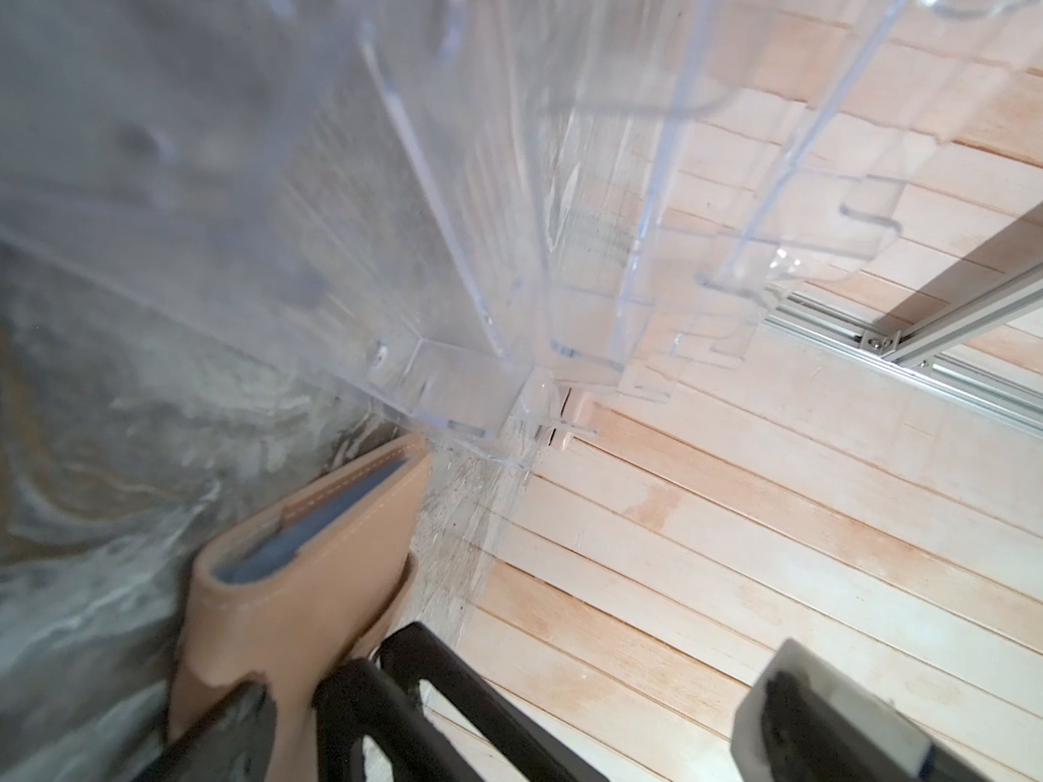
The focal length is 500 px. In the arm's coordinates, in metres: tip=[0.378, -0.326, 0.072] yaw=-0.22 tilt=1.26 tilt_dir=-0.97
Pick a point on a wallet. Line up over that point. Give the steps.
Wallet: at (300, 584)
Going straight down, the gripper lands at: (306, 590)
Offset right in the image ≈ 0.001 m
Offset up in the image ≈ 0.004 m
Image right, in the arm's axes = (cos(yaw), sin(yaw)) = (cos(-0.22), sin(-0.22)) = (0.976, -0.218)
Image up, in the arm's axes = (-sin(yaw), cos(yaw)) = (0.218, 0.976)
Move = offset right × image right + offset up × image up = 0.001 × (0.976, -0.218) + 0.004 × (0.218, 0.976) = (0.002, 0.004) m
Target = tip + move = (0.378, -0.326) + (0.002, 0.004) = (0.380, -0.322) m
Length of the move = √(0.002² + 0.004²) = 0.004 m
Lined up before the move (within 0.02 m)? 0.004 < 0.02, so yes
